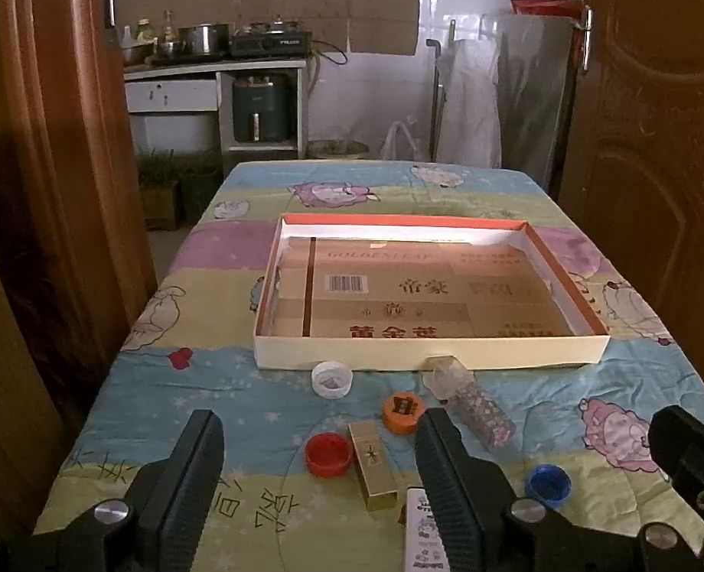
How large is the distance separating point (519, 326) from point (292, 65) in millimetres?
1543

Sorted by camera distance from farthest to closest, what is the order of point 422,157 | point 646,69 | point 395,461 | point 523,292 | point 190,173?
point 190,173
point 422,157
point 646,69
point 523,292
point 395,461

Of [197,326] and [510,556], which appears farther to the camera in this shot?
[197,326]

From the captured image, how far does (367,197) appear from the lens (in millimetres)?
671

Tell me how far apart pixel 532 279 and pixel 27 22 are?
1.687 ft

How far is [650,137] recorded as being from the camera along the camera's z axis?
790mm

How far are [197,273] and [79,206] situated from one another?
17.3 cm

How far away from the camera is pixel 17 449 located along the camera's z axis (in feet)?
0.78

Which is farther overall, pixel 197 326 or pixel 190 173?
pixel 190 173

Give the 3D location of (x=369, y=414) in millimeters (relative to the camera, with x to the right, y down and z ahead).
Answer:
(13, 92, 328)

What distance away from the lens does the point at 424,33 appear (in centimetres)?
203.2

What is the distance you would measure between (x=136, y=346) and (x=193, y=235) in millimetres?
212

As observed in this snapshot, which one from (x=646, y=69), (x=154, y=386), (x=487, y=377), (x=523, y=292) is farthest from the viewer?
(x=646, y=69)

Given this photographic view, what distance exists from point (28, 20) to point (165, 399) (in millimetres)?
294

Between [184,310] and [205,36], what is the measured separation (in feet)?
5.50

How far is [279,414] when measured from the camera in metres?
0.32

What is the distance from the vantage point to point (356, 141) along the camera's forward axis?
228.0 cm

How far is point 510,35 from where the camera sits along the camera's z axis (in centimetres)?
189.7

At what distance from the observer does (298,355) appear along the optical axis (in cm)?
35.3

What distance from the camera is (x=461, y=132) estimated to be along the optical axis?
1593 millimetres

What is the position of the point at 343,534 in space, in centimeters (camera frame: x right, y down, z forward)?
(-0.3, 14.3, 24.5)

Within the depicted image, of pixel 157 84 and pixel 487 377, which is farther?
pixel 157 84

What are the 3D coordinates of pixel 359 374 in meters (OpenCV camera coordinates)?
(0.006, 0.069, 0.362)
